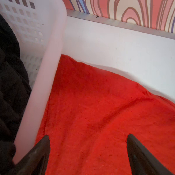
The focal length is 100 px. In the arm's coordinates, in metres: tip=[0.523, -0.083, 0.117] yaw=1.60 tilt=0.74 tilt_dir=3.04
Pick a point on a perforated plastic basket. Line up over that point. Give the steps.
Perforated plastic basket: at (43, 76)
Going straight down, the gripper lands at: (79, 128)
Gap right in the image ~ -0.043 m
Gap up in the image ~ 0.060 m
Image right, in the arm's axes = (cos(yaw), sin(yaw)) = (cos(1.60), sin(1.60)) = (-0.029, 1.000)
Image up, in the arm's axes = (-sin(yaw), cos(yaw)) = (-1.000, -0.029)
Move = gap right * image right + gap up * image up = -0.043 * (-0.029, 1.000) + 0.060 * (-1.000, -0.029) = (-0.059, -0.045) m
Goal = tip + move = (0.523, -0.083) + (-0.059, -0.045) = (0.464, -0.128) m
Distance to move = sqrt((-0.059)**2 + (-0.045)**2) = 0.074 m
Lined up before the move (within 0.02 m)? 0.074 >= 0.02, so no
